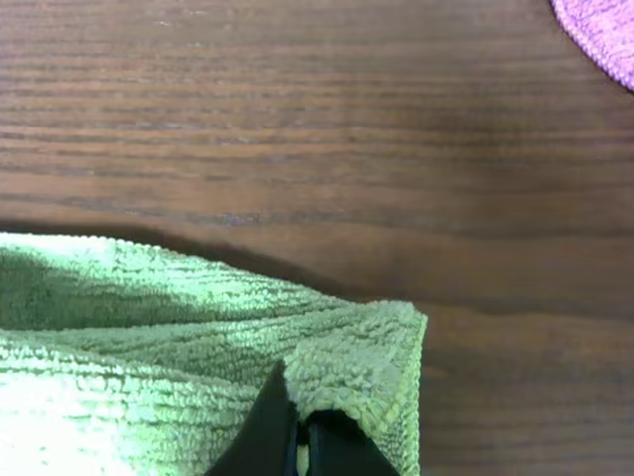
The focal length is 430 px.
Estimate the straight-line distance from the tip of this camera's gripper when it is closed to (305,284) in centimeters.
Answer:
5.5

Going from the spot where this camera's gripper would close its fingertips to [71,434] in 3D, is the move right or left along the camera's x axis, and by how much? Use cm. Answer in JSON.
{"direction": "left", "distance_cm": 6.0}

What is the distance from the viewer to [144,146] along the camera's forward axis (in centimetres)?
16.1

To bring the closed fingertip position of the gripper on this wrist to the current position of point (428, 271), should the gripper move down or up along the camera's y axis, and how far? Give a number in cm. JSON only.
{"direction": "up", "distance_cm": 2.3}

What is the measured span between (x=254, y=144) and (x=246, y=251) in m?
0.04

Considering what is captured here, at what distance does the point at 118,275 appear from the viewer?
0.439 feet

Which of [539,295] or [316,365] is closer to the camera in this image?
[316,365]

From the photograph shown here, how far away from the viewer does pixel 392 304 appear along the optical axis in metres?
0.14

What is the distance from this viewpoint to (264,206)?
155mm

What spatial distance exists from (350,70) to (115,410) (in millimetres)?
142

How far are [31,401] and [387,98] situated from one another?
0.495 ft

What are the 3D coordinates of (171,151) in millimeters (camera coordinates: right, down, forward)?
(-55, -33, 160)

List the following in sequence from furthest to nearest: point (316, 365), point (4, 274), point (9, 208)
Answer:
point (9, 208) → point (4, 274) → point (316, 365)

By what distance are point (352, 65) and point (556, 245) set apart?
0.10 m

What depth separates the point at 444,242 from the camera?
0.15 m

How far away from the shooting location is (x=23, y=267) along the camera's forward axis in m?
0.13

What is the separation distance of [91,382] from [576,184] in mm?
169

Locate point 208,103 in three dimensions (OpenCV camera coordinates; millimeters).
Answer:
(-43, -52, 166)

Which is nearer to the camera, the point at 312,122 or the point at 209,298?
the point at 209,298

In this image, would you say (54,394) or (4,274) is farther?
(4,274)

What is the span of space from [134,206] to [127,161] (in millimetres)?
19

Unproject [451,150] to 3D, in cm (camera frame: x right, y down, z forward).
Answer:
(4.9, -3.2, 16.0)

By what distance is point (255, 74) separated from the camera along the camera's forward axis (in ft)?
0.55

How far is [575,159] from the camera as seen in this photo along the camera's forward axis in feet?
0.52

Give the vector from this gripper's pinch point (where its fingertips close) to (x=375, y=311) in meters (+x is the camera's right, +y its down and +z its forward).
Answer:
(0.022, -0.011, 0.041)

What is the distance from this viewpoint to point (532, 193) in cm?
15.5

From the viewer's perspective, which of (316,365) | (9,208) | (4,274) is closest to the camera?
(316,365)
